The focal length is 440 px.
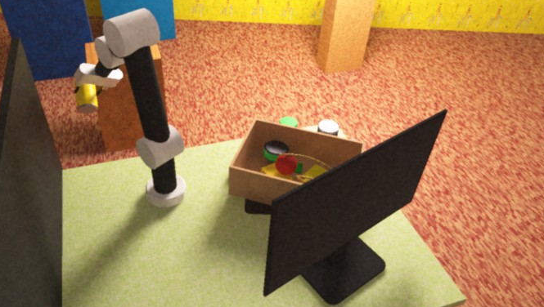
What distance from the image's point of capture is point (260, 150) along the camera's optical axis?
1578mm

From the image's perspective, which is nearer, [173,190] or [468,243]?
[173,190]

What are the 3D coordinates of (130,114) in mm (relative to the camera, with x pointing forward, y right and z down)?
(2669, -862, -236)

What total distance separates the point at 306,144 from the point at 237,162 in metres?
0.266

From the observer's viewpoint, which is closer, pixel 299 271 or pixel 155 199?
pixel 299 271

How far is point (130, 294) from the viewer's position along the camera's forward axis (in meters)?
1.134

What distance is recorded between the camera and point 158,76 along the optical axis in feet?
8.411

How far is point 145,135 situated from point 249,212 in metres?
0.393

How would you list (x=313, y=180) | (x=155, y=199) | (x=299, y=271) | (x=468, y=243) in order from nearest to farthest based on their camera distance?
(x=313, y=180) < (x=299, y=271) < (x=155, y=199) < (x=468, y=243)

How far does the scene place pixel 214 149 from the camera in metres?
1.574

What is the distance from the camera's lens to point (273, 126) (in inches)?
59.67

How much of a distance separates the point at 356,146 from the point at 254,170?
345 mm

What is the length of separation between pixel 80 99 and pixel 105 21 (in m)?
0.490

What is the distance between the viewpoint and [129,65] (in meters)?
1.092

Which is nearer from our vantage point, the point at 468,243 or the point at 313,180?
the point at 313,180

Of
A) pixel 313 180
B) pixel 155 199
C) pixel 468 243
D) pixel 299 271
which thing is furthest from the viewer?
pixel 468 243

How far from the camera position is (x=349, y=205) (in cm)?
105.3

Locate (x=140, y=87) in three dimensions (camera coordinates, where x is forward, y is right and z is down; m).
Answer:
(1.124, -0.338, -0.169)

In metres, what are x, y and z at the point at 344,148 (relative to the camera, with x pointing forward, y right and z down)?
(1.493, 0.242, -0.018)

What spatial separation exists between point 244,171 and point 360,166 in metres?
0.453

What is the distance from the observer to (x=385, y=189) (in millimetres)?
1134

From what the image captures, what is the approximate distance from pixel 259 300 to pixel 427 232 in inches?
63.61

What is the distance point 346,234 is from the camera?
3.756ft
